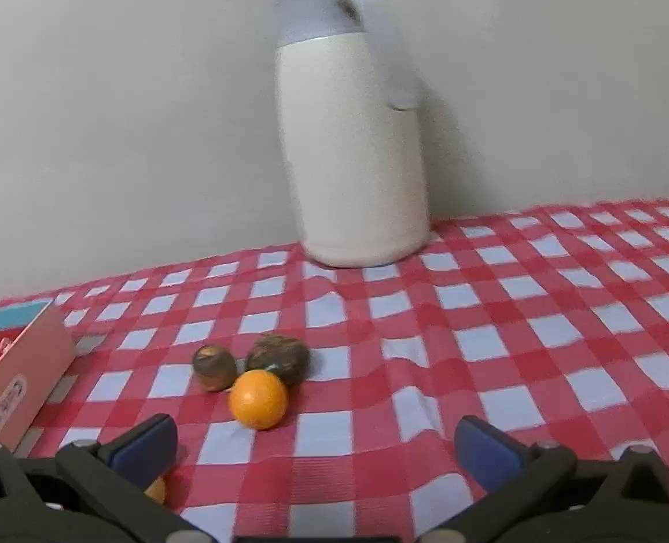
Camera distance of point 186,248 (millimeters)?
534
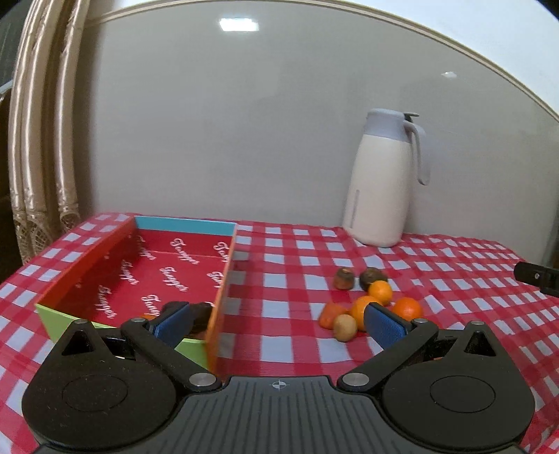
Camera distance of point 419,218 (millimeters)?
612
